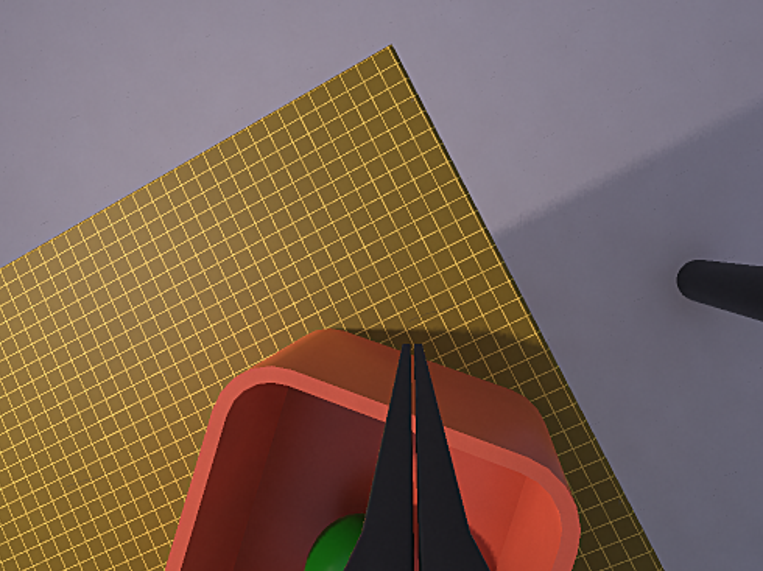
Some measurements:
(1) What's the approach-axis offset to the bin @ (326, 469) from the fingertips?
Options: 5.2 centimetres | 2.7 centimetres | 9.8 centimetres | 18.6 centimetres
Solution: 9.8 centimetres
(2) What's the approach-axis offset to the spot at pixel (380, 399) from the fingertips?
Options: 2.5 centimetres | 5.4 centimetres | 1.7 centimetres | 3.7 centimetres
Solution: 5.4 centimetres
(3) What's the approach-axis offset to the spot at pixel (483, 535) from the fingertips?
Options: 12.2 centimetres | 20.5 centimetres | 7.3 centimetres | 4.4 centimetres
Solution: 7.3 centimetres
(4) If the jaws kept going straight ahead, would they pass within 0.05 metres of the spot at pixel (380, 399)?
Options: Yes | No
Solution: No
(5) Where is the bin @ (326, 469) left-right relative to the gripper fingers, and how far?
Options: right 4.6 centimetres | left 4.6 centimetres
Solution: left 4.6 centimetres
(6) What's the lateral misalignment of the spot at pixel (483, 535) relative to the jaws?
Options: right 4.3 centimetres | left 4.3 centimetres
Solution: right 4.3 centimetres
